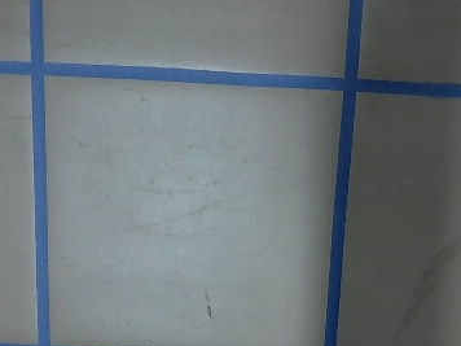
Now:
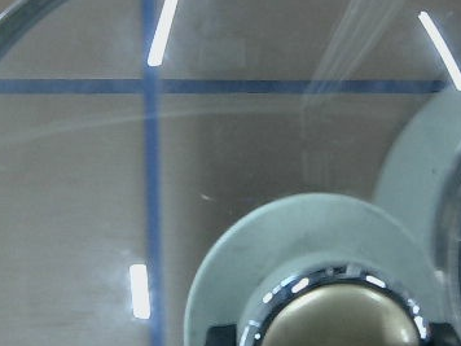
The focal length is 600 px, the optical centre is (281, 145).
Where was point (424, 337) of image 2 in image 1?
moved
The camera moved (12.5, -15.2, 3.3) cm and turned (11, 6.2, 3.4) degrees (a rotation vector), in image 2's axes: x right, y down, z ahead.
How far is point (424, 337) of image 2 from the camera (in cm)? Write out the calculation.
Same point in image 1: it moved, so can't triangulate
Depth by eye ≈ 14.4 cm
